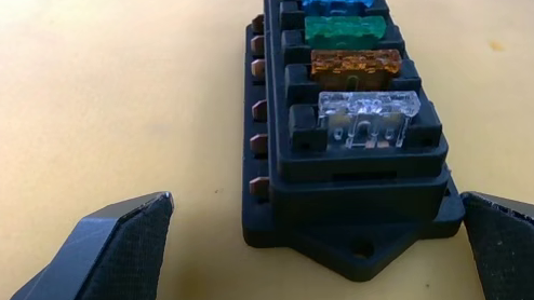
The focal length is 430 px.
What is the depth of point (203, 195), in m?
0.117
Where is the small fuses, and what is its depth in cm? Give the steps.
Location: (346, 35)
Opposite edges: (305, 32), (385, 32)
Size in pixels = 385 − 305 = 80 px
True size ≈ 2.1 cm
Depth = focal length × true size ÷ size in pixels = 430 × 2.1 ÷ 80 = 11.3 cm
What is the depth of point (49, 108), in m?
0.148
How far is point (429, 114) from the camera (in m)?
0.093
